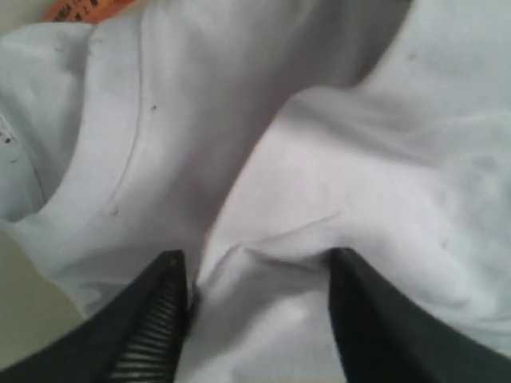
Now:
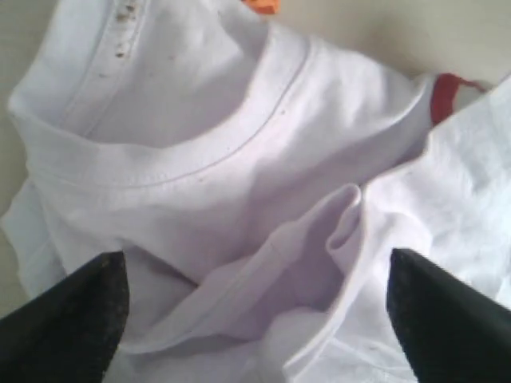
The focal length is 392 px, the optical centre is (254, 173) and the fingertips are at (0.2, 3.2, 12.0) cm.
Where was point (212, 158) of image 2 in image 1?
[107, 192]
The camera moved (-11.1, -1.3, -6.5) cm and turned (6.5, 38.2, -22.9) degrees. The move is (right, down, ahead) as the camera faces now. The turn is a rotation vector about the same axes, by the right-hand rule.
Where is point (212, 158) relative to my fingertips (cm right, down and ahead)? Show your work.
Same point in image 1: (107, 192)
Lens distortion: small
Corrected for the turn = (107, 192) rotated by (-6.5, -38.2, 22.9) degrees = (-385, 82)
Parallax in x = -385 − 212 = -597 px
Pixels from centre = -385 − 254 = -639 px
Depth = (focal length × move right − pixels from centre × move ahead) ÷ parallax = (392 × (-11.1) − (-639) × (-6.5)) ÷ (-597) = (-4351.2 − 4153.5) ÷ (-597) = -8504.7 ÷ (-597) = 14.2 cm
Right of the camera = (x − centre x) × depth ÷ focal length = (212 − 254) × 14.2 ÷ 392 = -1.5 cm
Down from the camera = (y − centre y) × depth ÷ focal length = (158 − 173) × 14.2 ÷ 392 = -0.5 cm
From the fingertips = (right, down, depth) − fingertips = (-1.5, -0.5, 14.2) − (0.2, 3.2, 12.0) = (-1.7, -3.7, 2.2) cm
Is that point where the fingertips would close? no
